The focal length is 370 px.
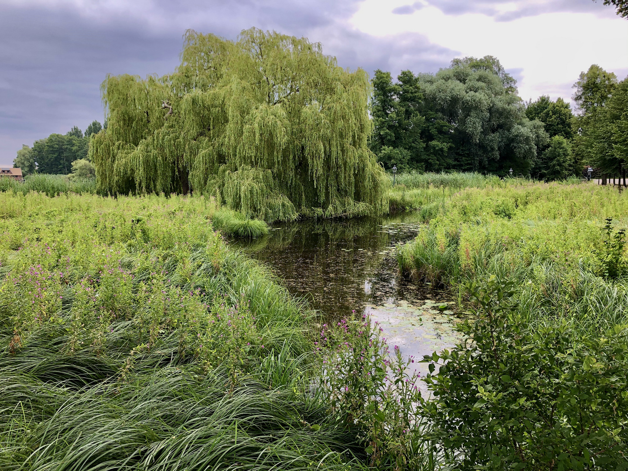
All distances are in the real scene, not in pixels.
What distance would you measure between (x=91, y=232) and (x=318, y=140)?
32.6 feet

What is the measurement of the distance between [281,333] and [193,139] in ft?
44.1

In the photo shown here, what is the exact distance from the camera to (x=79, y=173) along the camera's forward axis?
142 ft

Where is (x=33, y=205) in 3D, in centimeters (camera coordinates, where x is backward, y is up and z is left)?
(-963, 79, 730)

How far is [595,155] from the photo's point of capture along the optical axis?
25000mm

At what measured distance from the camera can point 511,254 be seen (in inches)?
234

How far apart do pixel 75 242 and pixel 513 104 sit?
42.9 meters

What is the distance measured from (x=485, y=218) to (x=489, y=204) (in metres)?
2.41

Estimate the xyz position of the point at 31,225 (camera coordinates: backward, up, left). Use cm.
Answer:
(-654, 17, 499)

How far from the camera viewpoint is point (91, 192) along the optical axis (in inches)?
630

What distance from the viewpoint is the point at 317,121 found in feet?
47.5

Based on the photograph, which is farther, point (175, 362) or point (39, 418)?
point (175, 362)

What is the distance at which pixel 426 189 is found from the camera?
2356 cm

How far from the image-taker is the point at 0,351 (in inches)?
115

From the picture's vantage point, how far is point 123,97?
1552cm

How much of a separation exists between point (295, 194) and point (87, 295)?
1233cm

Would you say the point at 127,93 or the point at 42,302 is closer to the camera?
the point at 42,302

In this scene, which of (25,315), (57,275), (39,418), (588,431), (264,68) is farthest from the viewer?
(264,68)

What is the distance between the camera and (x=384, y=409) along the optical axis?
6.86 feet

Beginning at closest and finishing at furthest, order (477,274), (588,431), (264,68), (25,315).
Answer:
(588,431) < (25,315) < (477,274) < (264,68)

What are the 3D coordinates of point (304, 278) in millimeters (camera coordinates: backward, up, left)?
(-7422, -852, 197)

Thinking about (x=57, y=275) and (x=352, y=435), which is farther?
(x=57, y=275)

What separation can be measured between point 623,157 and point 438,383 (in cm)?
2382
